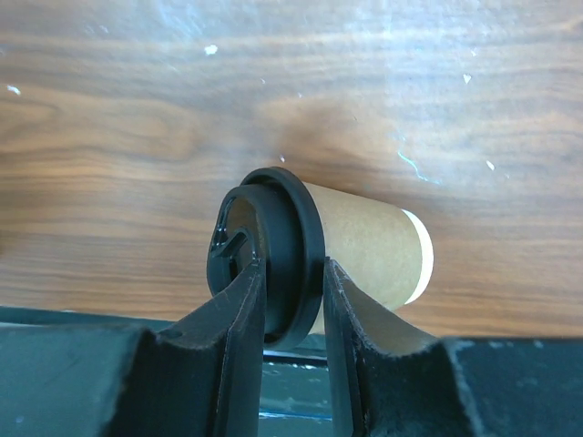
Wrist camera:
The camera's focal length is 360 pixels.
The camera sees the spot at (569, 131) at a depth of 25 centimeters.
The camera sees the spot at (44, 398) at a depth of 3 centimeters.
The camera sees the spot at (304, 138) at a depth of 26 centimeters.
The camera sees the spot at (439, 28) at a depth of 23 centimeters.
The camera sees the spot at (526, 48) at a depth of 23 centimeters.
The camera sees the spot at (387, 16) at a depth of 23 centimeters.
